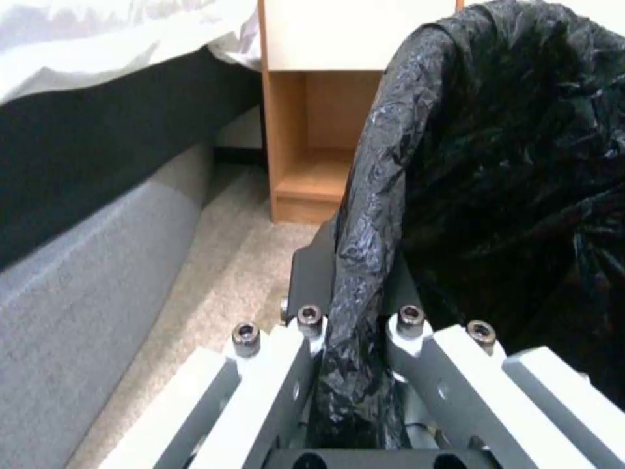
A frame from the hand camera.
the spot at (25, 99) camera distance: 30.7 centimetres
the spot at (53, 36) camera distance: 28.2 centimetres
the spot at (23, 82) camera distance: 26.9 centimetres
the spot at (321, 113) camera distance: 98.8 centimetres
the spot at (179, 279) camera distance: 63.6 centimetres
the spot at (296, 101) camera distance: 88.4 centimetres
the spot at (313, 185) camera distance: 79.2 centimetres
